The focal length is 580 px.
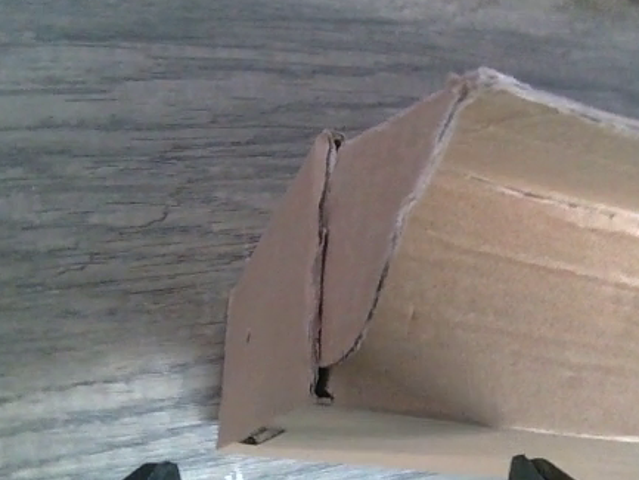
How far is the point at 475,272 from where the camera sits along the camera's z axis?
0.307 feet

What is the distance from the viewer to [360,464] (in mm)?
189

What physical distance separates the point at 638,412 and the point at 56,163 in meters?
0.163

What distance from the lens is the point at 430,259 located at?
9.1 cm

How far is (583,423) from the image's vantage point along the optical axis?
0.300 ft

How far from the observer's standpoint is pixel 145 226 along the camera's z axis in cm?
18.0

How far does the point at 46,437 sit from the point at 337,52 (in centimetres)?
15.5

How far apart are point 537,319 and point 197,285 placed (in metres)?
0.115

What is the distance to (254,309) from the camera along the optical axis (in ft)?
0.462

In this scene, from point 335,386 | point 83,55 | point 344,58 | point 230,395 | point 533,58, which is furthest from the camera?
point 533,58

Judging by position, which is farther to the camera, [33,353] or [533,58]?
[533,58]

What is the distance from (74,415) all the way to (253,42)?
131mm

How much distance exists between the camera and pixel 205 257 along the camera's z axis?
0.184 meters

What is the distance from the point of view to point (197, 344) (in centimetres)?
17.9

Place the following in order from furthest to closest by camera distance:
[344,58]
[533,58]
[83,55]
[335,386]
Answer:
[533,58] → [344,58] → [83,55] → [335,386]

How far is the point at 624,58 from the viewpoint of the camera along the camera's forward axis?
0.831ft

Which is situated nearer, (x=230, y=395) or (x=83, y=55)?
(x=230, y=395)

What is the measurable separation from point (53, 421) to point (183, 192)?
0.077m

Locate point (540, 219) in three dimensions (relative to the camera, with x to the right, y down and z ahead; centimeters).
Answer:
(3.9, -0.4, 10.0)

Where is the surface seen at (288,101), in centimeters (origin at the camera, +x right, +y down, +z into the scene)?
(-1.0, -4.7, 20.0)

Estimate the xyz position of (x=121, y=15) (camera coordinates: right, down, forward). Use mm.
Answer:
(-61, -69, 186)

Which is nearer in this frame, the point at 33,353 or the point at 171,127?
the point at 33,353

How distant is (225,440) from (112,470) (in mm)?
35
